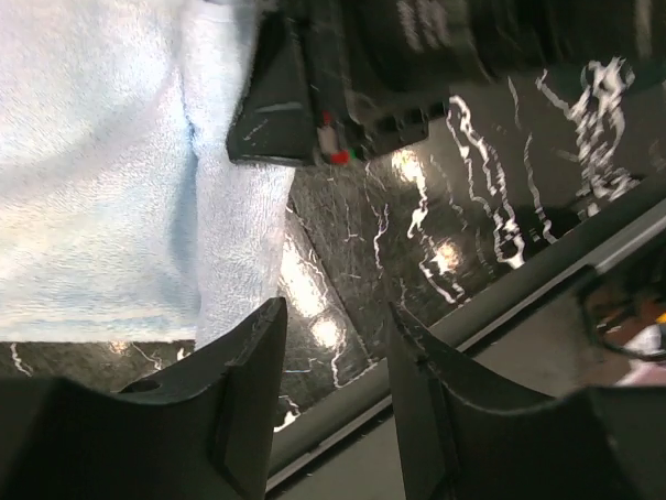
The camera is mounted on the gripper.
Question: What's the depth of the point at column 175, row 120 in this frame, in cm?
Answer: Approx. 22.3 centimetres.

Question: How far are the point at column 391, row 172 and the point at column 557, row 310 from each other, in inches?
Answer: Approx. 7.4 inches.

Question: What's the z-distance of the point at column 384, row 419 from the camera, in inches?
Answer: Approx. 12.2 inches.

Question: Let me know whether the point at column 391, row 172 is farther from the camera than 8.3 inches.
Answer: Yep.

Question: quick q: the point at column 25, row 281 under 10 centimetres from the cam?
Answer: Nope.

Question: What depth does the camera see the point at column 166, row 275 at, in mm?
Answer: Approx. 241 millimetres.

